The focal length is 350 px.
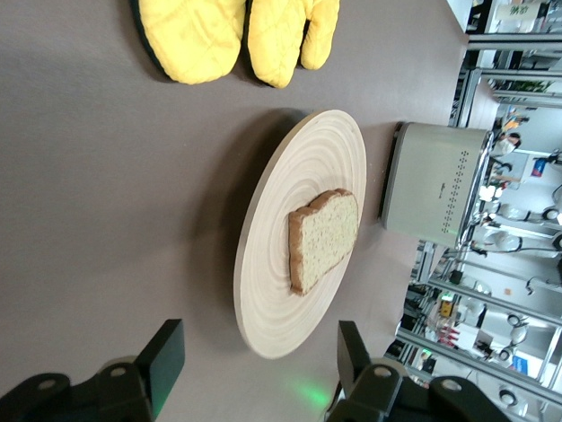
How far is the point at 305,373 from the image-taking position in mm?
639

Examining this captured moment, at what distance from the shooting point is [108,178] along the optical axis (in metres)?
0.224

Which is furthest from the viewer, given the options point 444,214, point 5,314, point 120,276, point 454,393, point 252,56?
point 444,214

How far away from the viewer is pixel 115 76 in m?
0.212

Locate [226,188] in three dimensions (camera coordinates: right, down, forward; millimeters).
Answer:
(-51, -21, 327)

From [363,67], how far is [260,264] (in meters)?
0.345

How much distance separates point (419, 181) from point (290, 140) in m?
0.503

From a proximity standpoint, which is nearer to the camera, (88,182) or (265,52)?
(88,182)

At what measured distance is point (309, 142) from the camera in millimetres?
380

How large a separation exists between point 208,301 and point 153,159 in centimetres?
15.9

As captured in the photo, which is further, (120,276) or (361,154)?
(361,154)

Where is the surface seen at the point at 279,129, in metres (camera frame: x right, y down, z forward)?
(-0.001, -0.088, 0.378)

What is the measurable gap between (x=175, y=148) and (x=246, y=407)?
14.84 inches

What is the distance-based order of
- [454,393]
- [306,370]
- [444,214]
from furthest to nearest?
[444,214]
[306,370]
[454,393]

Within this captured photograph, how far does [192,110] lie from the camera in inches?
10.63

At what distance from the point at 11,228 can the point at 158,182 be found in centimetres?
9.6

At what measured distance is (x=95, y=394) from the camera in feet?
0.340

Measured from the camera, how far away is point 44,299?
0.682 feet

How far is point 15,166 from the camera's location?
0.180 meters

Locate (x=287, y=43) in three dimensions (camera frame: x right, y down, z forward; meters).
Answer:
(0.006, -0.149, 0.310)

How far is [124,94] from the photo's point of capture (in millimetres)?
220

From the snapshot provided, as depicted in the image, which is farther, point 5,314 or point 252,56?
point 252,56

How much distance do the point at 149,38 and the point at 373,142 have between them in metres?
0.504
